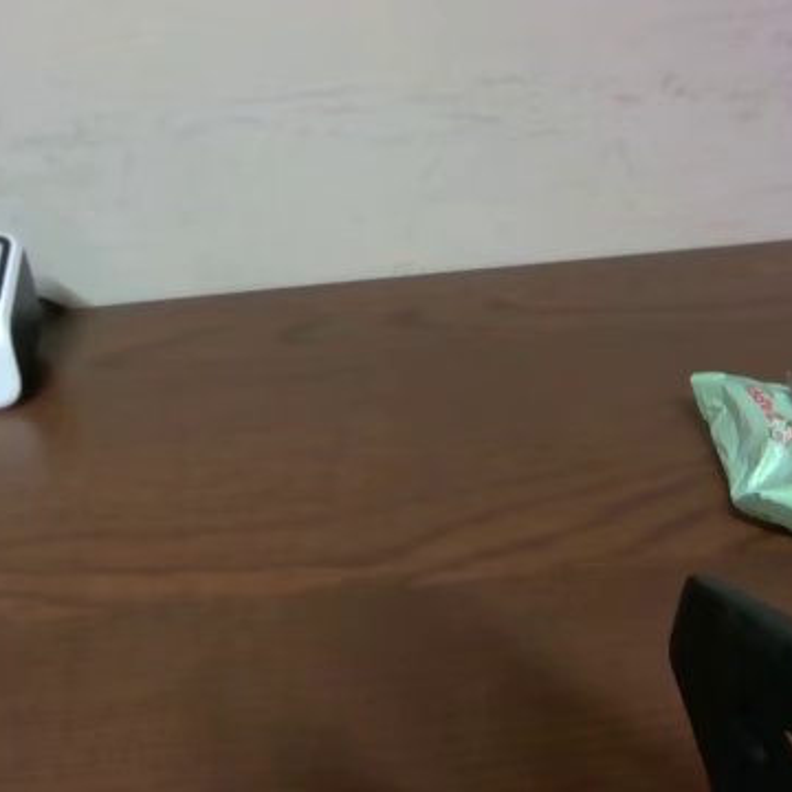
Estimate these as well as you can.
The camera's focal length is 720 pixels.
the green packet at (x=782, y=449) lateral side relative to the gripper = right
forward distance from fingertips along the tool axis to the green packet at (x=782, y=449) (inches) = 8.6
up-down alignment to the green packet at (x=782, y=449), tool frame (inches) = down by 3.5
